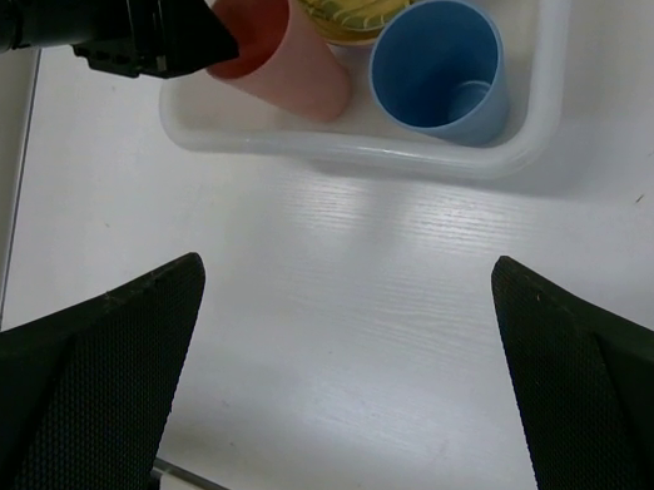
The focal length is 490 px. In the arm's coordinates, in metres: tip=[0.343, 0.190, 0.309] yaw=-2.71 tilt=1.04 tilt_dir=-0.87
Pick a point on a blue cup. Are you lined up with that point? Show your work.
Blue cup: pixel (436, 67)
Spot straight below the gripper: (506, 260)
Offset right in the image ≈ -0.039 m
Offset up in the image ≈ 0.152 m
Image right, in the arm's axes = (cos(yaw), sin(yaw)) = (cos(-2.71), sin(-2.71)) = (-0.908, -0.418)
Image up, in the arm's axes = (-sin(yaw), cos(yaw)) = (0.418, -0.908)
Move = offset right × image right + offset up × image up = -0.039 × (-0.908, -0.418) + 0.152 × (0.418, -0.908) = (0.099, -0.122) m
Goal = tip + move = (0.343, 0.190) + (0.099, -0.122) = (0.442, 0.068) m
Length of the move = √(0.099² + (-0.122)²) = 0.157 m
Lined up (within 0.02 m)? 0.157 ≥ 0.02, so no
